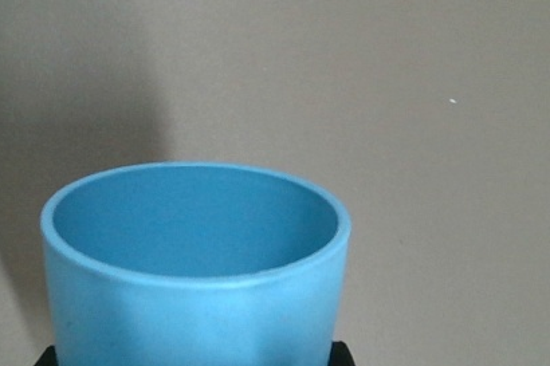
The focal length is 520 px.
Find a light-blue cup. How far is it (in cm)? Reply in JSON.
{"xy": [184, 346], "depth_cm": 12.2}
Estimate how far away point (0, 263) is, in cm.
21.0
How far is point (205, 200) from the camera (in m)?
0.189
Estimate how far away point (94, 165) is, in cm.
21.9
